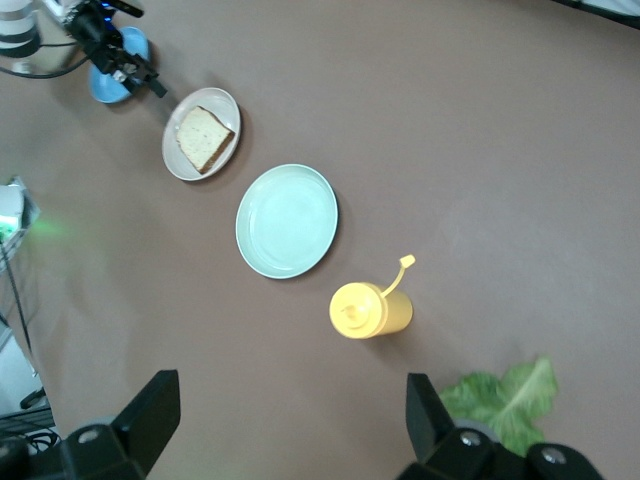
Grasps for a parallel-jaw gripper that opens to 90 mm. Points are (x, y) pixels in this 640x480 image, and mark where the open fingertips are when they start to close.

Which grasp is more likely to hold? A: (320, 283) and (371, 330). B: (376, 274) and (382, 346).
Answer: B

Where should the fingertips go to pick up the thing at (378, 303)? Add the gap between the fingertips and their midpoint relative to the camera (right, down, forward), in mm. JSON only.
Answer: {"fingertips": [[367, 275], [371, 346]], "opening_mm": 81, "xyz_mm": [54, 79, 447]}

